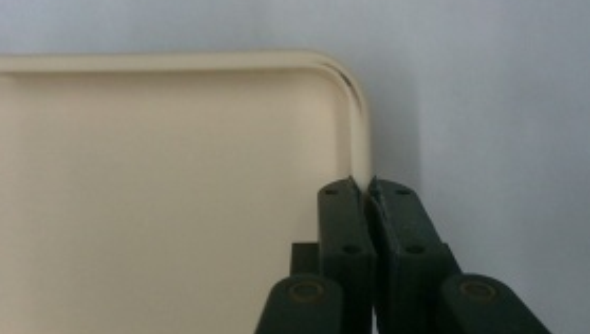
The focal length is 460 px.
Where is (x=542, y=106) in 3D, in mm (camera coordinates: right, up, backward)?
(68, 17, -123)

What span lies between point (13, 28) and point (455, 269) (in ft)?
0.54

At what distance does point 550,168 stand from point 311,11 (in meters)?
0.08

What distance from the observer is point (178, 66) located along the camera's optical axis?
0.12 m

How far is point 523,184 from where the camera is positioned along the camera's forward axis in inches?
4.90

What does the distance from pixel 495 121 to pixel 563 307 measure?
56 mm

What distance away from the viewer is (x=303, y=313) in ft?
0.21

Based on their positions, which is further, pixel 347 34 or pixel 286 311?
pixel 347 34

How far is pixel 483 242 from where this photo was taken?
127mm

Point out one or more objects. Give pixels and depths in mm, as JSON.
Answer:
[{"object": "case", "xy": [119, 229], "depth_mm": 143}]

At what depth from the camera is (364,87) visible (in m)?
0.14

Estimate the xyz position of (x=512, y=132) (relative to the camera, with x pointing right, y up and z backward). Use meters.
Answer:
(0.061, 0.010, -0.125)

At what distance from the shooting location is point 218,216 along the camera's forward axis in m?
0.14

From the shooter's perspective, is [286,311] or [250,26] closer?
[286,311]

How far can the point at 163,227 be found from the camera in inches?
5.49

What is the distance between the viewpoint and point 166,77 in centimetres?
13.3

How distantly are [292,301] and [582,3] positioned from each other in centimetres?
11.4

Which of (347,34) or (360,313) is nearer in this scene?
(360,313)
